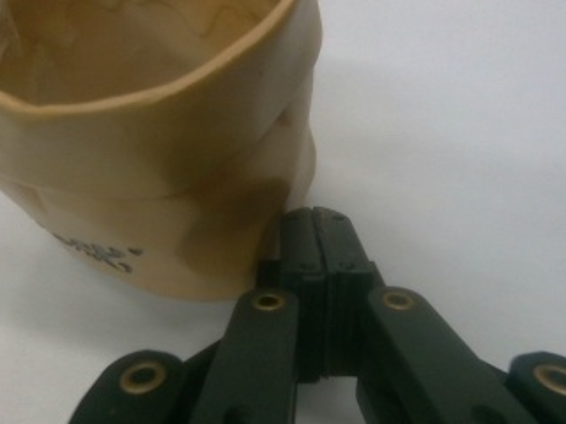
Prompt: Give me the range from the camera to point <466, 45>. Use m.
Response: Close to 0.168 meters.

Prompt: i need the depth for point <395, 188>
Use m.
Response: Around 0.131 meters.

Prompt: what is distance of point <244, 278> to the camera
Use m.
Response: Looks like 0.090 meters.

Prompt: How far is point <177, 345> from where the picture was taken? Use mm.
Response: Somewhere near 107 millimeters.

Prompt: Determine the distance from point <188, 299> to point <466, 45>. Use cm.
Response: 15.6 centimeters

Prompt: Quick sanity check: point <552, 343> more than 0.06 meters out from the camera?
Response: Yes.

